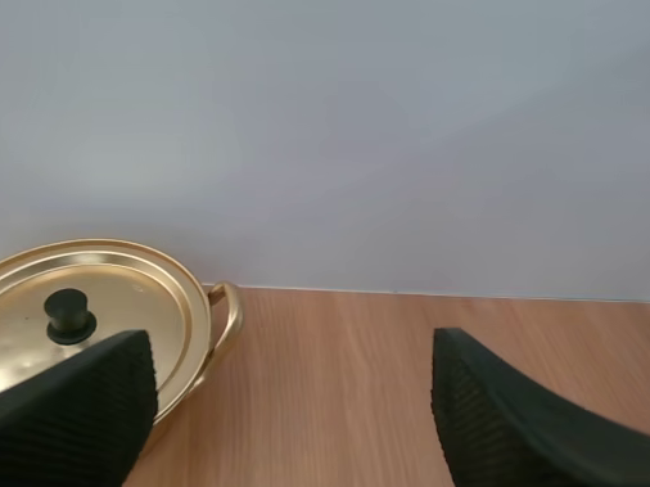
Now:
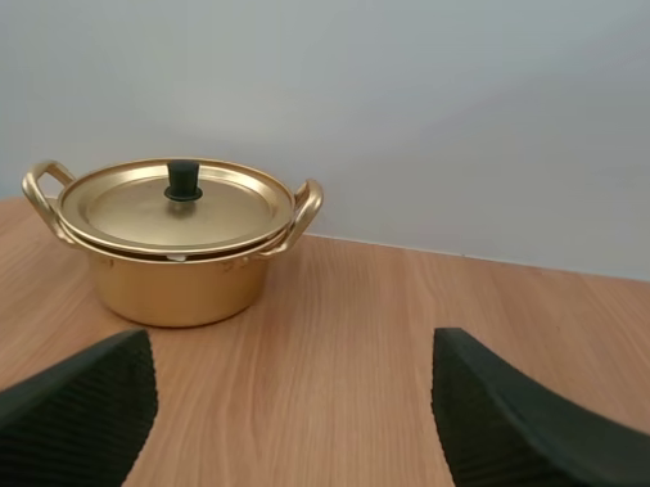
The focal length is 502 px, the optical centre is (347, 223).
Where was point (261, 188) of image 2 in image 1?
[167, 285]
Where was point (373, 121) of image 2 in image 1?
[291, 180]
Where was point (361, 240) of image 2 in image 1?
[286, 287]
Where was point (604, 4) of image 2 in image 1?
[556, 55]
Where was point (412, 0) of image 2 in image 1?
[333, 53]
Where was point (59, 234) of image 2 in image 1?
out of view
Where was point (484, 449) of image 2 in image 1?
on the gripper
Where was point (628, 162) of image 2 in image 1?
[565, 203]
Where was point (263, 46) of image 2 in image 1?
[147, 108]
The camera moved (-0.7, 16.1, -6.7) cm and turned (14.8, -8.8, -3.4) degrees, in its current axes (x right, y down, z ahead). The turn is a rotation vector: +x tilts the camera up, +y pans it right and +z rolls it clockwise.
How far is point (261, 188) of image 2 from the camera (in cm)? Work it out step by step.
In image 1: (167, 285)
Lens distortion: small
With the camera's turn undone = (167, 285) rotated by (-14.8, 8.8, 3.4) degrees = (235, 409)
Shift in y = 409 − 188 = 221 px
Pixels from centre = 409 − 223 = 186 px
Depth = (focal length × move down − pixels from centre × move ahead) ÷ shift = (502 × 16.1 − 186 × (-6.7)) ÷ 221 = (8082.2 − (-1246.2)) ÷ 221 = 9328.4 ÷ 221 = 42.2 cm
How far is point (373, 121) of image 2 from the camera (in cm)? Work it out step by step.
In image 1: (291, 180)
Lens distortion: small
With the camera's turn undone = (291, 180) rotated by (-14.8, 8.8, 3.4) degrees = (367, 310)
Shift in y = 310 − 121 = 189 px
Pixels from centre = 310 − 223 = 87 px
Depth = (focal length × move down − pixels from centre × move ahead) ÷ shift = (502 × 16.1 − 87 × (-6.7)) ÷ 189 = (8082.2 − (-582.9)) ÷ 189 = 8665.1 ÷ 189 = 45.8 cm
